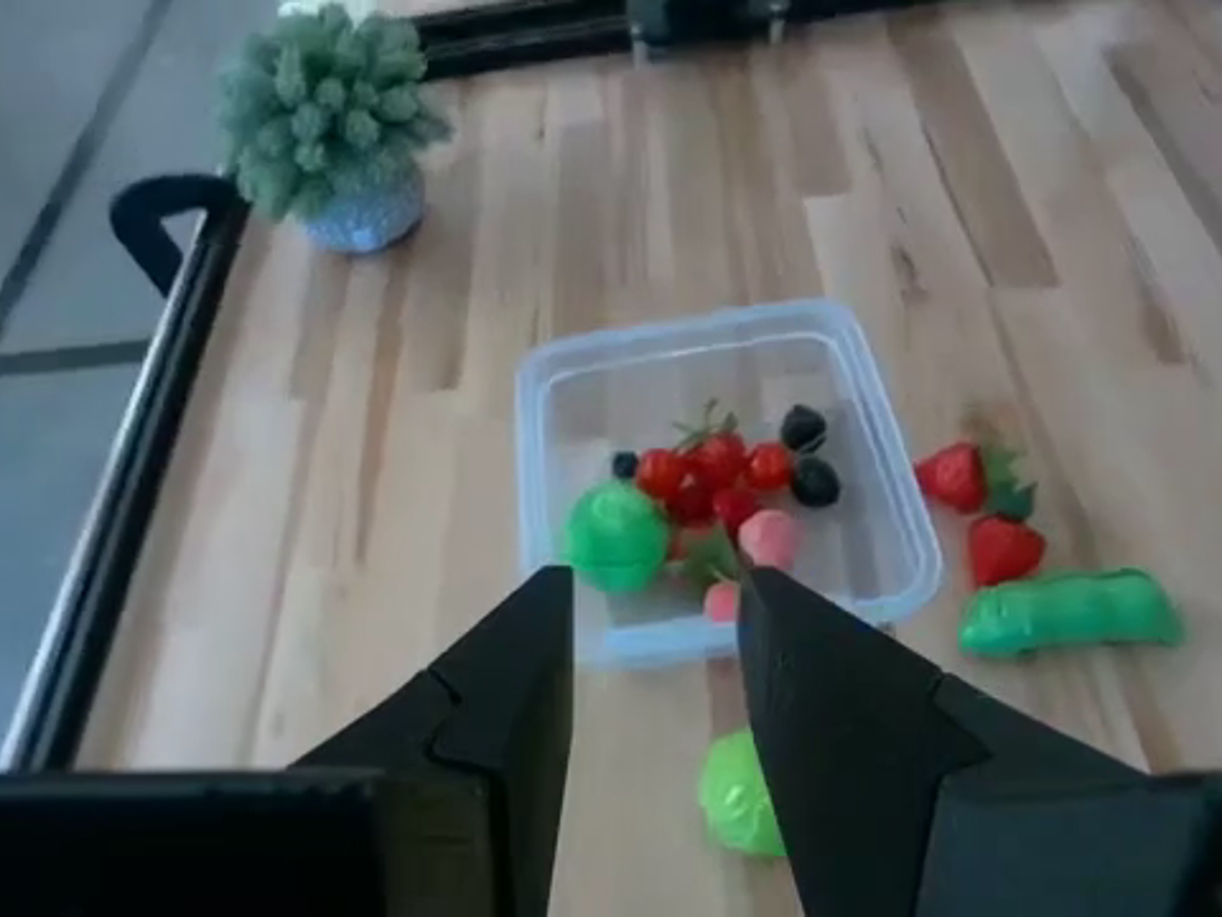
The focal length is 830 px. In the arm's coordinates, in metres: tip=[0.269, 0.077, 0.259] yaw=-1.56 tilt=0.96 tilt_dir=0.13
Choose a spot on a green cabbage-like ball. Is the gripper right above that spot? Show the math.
Green cabbage-like ball: pixel (617, 520)
Where the gripper would land: (744, 895)
Gap right in the image: about -0.041 m
Gap up in the image: about 0.149 m
Image right, in the arm's axes = (cos(yaw), sin(yaw)) = (cos(-1.56), sin(-1.56)) = (0.011, -1.000)
Image up, in the arm's axes = (-sin(yaw), cos(yaw)) = (1.000, 0.011)
Move = gap right * image right + gap up * image up = -0.041 * (0.011, -1.000) + 0.149 * (1.000, 0.011) = (0.149, 0.043) m
Goal = tip + move = (0.269, 0.077) + (0.149, 0.043) = (0.418, 0.120) m
Length of the move = sqrt(0.149^2 + 0.043^2) = 0.155 m
Lined up (within 0.02 m)? 0.155 >= 0.02, so no
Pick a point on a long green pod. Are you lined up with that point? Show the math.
Long green pod: pixel (1067, 610)
Where the gripper would land: (744, 895)
Gap right in the image: about 0.149 m
Gap up in the image: about 0.101 m
Image right, in the arm's axes = (cos(yaw), sin(yaw)) = (cos(-1.56), sin(-1.56)) = (0.011, -1.000)
Image up, in the arm's axes = (-sin(yaw), cos(yaw)) = (1.000, 0.011)
Move = gap right * image right + gap up * image up = 0.149 * (0.011, -1.000) + 0.101 * (1.000, 0.011) = (0.103, -0.148) m
Goal = tip + move = (0.269, 0.077) + (0.103, -0.148) = (0.372, -0.071) m
Length of the move = sqrt(0.103^2 + (-0.148)^2) = 0.180 m
Lined up (within 0.02 m)? 0.180 >= 0.02, so no
